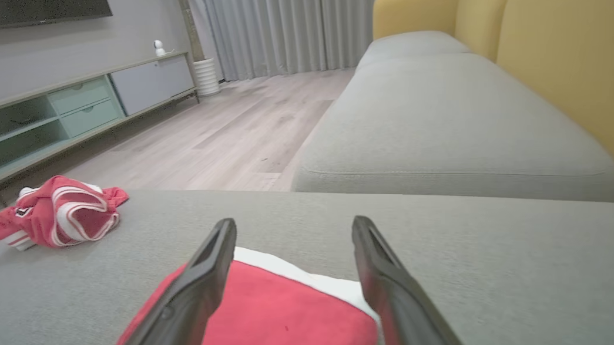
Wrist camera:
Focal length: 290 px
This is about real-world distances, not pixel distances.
What's the length of the vector from the spot at pixel x=573, y=154 to the spot at pixel x=333, y=119?
In the real scene, the spot at pixel x=573, y=154 and the spot at pixel x=333, y=119 are separated by 46.9 cm, point to point.
What is the depth value of the spot at pixel x=333, y=119?
The camera depth at the spot at pixel x=333, y=119 is 75.9 cm.
What is the range offset of the spot at pixel x=573, y=154 behind the garment located at x=278, y=332?
The additional distance from the camera to the spot at pixel x=573, y=154, beyond the garment located at x=278, y=332, is 30.8 cm.
please estimate depth for the spot at pixel x=317, y=46
The spot at pixel x=317, y=46 sits 358.8 cm from the camera.
